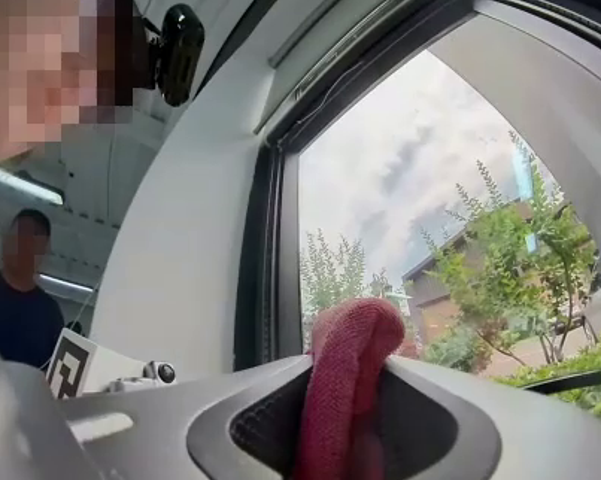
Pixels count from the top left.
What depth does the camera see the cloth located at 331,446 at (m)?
0.067 m
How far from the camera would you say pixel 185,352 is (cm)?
34.2 cm
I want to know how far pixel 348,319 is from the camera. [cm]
8.1 cm
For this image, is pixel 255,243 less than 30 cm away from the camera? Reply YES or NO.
NO
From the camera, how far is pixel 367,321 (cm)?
8.0 cm
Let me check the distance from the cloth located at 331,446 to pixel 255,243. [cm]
46.1 cm
